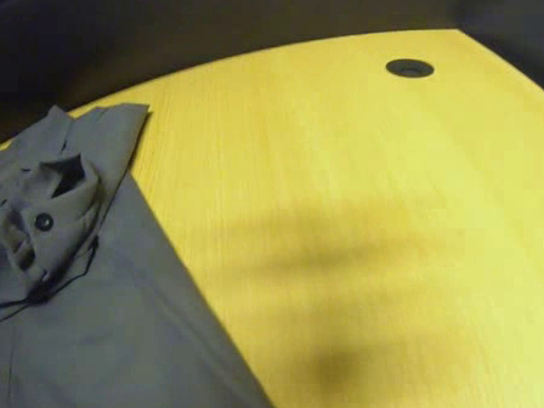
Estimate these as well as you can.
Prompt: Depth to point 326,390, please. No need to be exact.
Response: 7 inches

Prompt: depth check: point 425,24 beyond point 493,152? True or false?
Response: true

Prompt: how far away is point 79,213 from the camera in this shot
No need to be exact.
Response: 11 inches

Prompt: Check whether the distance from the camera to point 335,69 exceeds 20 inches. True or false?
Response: false

